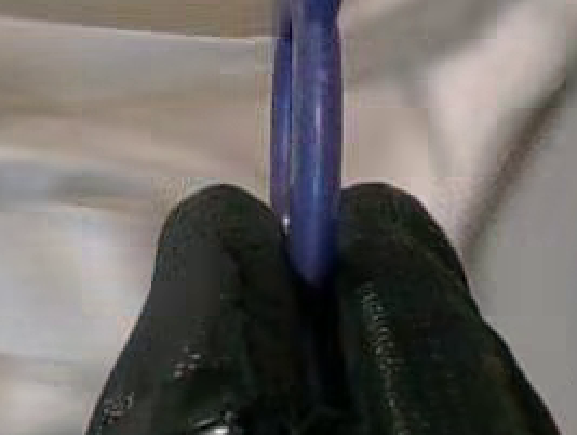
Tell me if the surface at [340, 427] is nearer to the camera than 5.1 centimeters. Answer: No
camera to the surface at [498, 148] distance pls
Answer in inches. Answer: Somewhere near 10.6 inches.
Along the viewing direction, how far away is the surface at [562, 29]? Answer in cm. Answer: 27.1 centimeters from the camera.
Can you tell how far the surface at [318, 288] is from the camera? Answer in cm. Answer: About 7.9 centimeters from the camera.
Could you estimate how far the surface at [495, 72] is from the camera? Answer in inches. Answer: 10.8 inches or so.
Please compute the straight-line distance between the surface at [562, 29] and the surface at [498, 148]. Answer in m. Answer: ~0.043 meters
